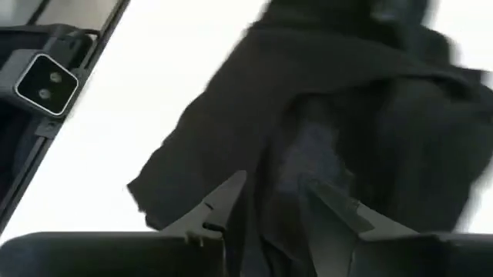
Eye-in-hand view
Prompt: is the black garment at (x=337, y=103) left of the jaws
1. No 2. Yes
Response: 1

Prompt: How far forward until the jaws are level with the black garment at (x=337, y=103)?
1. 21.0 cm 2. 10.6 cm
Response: 2

